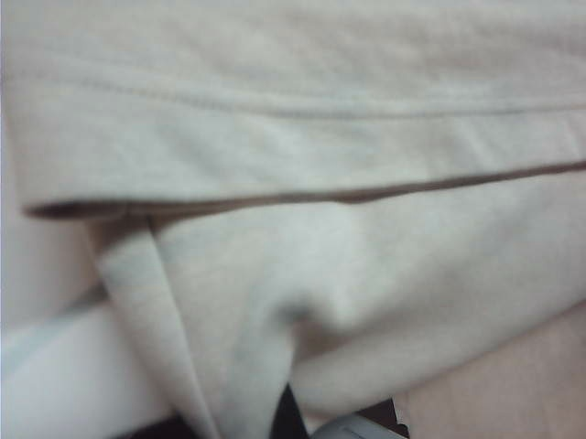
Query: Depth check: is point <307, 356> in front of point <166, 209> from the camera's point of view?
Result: No
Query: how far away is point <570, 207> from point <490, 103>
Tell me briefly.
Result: About 5.2cm.
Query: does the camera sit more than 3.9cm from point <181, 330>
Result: Yes
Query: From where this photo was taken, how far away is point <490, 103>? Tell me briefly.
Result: About 13.4cm.
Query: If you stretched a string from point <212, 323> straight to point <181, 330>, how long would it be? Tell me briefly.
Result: Approximately 0.6cm.
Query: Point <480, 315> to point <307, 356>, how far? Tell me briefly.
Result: My estimate is 6.2cm.
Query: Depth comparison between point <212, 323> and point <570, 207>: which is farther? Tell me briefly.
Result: Point <570, 207> lies farther out.
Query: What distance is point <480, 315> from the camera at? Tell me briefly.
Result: Somewhere near 13.3cm.
